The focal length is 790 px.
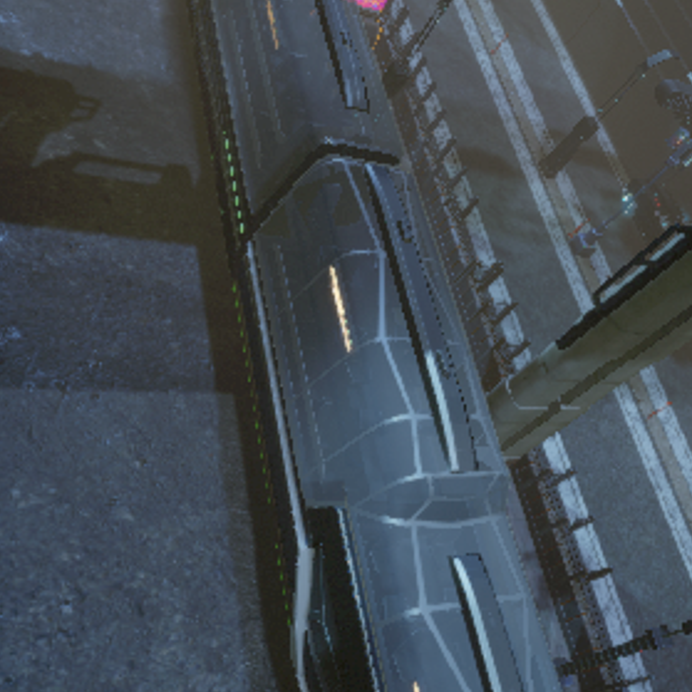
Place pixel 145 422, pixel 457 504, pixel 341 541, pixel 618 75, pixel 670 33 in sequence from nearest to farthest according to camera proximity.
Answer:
pixel 341 541, pixel 457 504, pixel 145 422, pixel 670 33, pixel 618 75

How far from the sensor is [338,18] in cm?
1713

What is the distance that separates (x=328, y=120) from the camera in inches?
720

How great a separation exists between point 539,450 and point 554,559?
252 cm

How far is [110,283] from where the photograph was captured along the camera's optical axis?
61.2 feet

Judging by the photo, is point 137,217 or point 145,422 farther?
point 137,217

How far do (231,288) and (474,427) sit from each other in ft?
24.0

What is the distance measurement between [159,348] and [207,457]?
9.26ft

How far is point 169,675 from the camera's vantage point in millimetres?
14839

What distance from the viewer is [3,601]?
14.3 metres

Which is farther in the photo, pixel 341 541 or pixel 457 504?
pixel 457 504

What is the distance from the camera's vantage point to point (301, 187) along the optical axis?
54.1ft

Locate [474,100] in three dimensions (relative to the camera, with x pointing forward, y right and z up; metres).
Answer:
(28.20, 4.69, 8.88)

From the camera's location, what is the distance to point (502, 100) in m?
29.1

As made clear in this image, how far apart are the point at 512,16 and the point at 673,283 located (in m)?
24.5

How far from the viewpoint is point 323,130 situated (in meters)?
16.7

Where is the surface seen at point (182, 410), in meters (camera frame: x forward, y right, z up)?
(17.78, -3.59, -1.40)

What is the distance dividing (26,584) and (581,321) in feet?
36.0

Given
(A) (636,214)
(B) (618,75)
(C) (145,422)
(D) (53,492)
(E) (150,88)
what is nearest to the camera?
(D) (53,492)

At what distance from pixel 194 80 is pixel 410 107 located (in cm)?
664

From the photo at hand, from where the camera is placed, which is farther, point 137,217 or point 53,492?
point 137,217

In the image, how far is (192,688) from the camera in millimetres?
14900

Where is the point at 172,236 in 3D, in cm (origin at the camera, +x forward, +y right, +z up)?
(2020, -435, 280)
